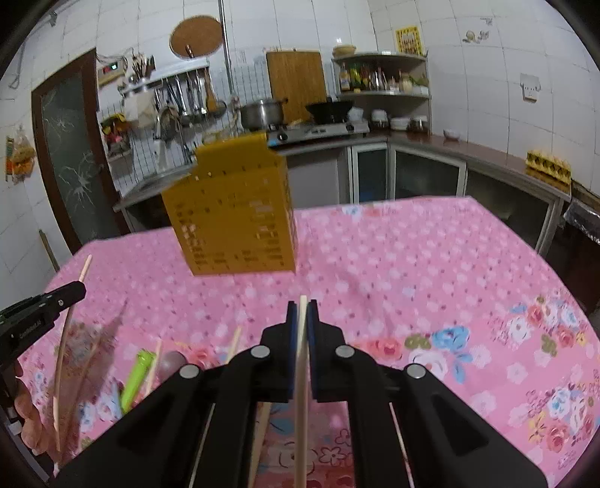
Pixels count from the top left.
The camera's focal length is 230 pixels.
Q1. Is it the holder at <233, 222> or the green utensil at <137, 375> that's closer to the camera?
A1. the green utensil

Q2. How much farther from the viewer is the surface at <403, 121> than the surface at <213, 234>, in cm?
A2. 124.6 centimetres

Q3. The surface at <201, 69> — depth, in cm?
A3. 102.8 centimetres

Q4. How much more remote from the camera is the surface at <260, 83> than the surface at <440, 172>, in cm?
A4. 28.5 centimetres

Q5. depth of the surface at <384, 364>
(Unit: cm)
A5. 16.7 centimetres

